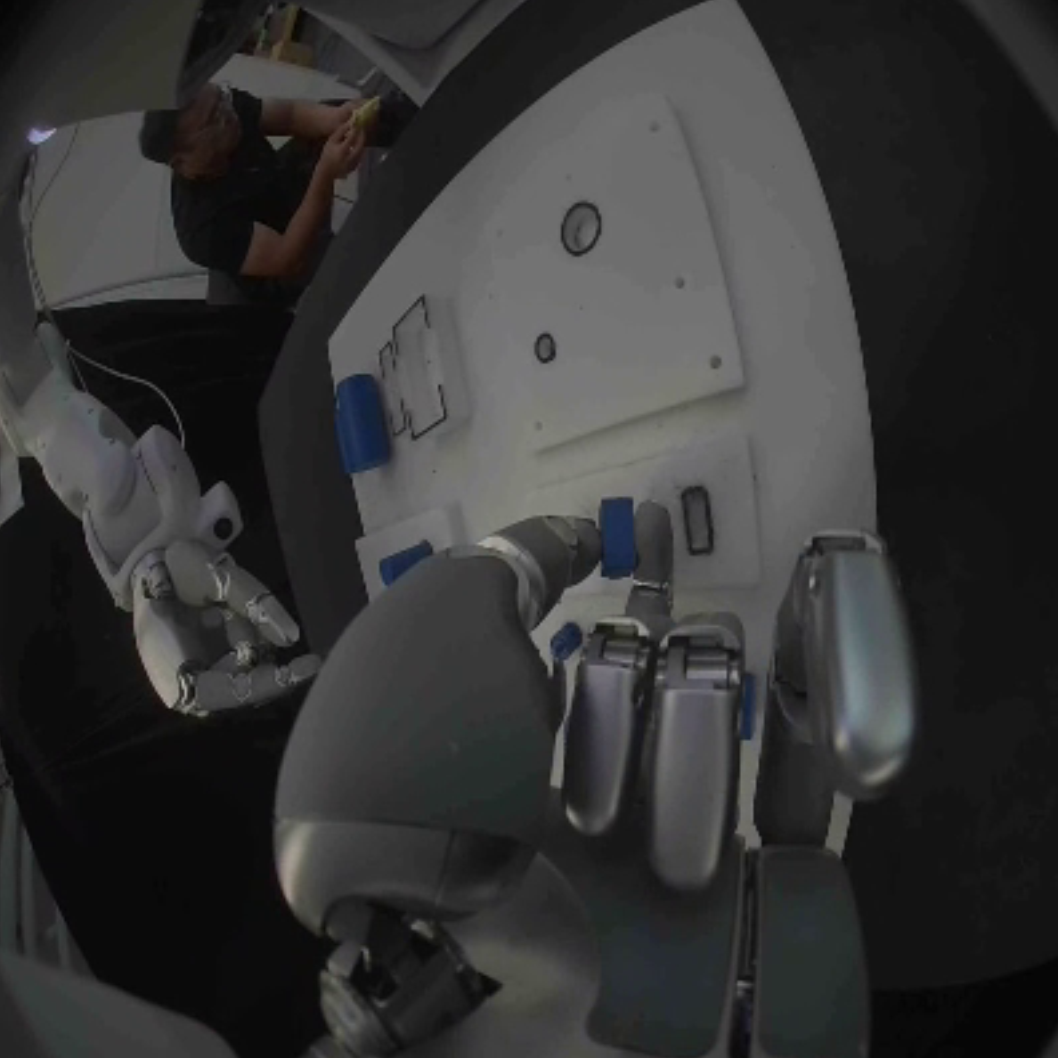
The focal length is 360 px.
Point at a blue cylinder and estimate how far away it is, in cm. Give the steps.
Location: (359, 407)
Edges: (351, 378), (369, 467)
Apparent size = sqrt((369 - 351)^2 + (467 - 378)^2) = 91 px
Actual size ≈ 5.9 cm
Distance = focal length * actual size / apparent size = 360 * 5.9 / 91 = 23.3 cm
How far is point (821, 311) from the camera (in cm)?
10.4
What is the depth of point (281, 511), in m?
0.50
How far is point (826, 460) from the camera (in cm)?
11.9
